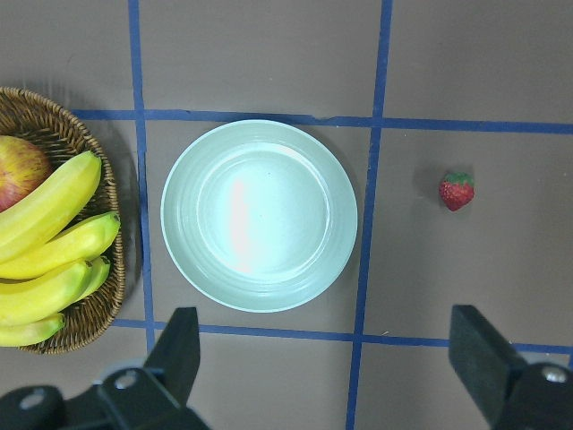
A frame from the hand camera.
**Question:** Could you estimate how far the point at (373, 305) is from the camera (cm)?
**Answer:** around 45.9 centimetres

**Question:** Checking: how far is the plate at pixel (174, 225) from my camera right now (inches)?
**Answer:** around 16.8 inches

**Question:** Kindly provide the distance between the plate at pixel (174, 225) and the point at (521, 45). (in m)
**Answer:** around 0.375 metres

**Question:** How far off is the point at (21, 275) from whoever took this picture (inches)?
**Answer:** around 16.0 inches

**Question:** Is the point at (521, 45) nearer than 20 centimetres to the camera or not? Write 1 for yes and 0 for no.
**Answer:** 0

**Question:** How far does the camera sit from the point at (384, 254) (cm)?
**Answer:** around 44.4 centimetres

